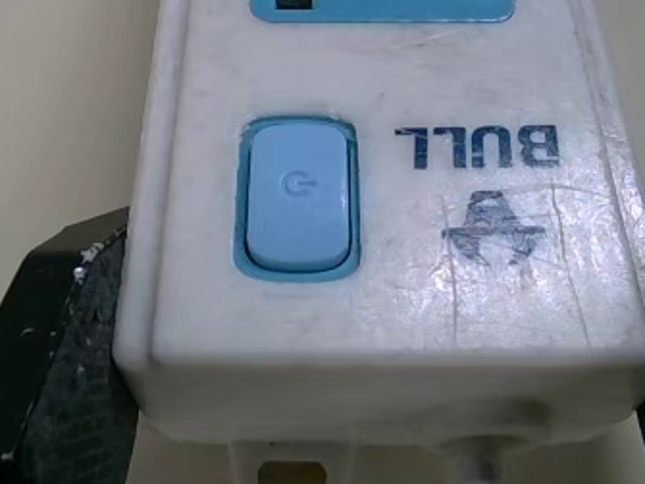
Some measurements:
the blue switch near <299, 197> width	12 mm
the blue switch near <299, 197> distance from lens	79 mm
